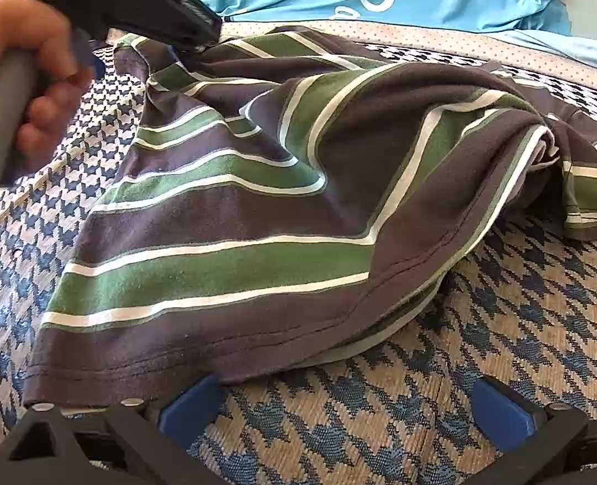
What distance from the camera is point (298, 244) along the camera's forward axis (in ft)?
0.648

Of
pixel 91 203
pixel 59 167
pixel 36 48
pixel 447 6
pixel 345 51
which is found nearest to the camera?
pixel 36 48

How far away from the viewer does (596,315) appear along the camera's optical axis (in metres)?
0.160

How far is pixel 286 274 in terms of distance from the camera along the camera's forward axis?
7.08 inches

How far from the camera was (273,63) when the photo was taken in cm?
33.8

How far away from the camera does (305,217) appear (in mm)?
217

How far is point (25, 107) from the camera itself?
6.45 inches

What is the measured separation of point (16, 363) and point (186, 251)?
0.112 metres

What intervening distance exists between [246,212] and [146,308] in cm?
7.2

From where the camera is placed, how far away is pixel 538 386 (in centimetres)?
13.8

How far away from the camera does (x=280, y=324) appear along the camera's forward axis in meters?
0.160

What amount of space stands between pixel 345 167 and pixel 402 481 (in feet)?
0.527

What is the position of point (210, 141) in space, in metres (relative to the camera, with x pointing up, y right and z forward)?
(0.069, -0.060, 0.272)

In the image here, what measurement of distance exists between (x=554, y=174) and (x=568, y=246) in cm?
4.2

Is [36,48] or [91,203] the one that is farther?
[91,203]

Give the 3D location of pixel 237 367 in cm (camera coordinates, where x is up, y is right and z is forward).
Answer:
(-4.8, -2.4, 15.4)

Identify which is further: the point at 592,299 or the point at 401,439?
the point at 592,299

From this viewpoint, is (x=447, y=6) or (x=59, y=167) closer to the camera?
(x=59, y=167)

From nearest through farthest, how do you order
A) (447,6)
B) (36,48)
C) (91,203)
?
(36,48) → (91,203) → (447,6)

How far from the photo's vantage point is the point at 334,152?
22.4 centimetres

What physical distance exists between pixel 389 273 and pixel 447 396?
0.054 metres

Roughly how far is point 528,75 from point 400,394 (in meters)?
0.392

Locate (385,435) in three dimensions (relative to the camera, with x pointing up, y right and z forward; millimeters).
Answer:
(-69, 30, 134)
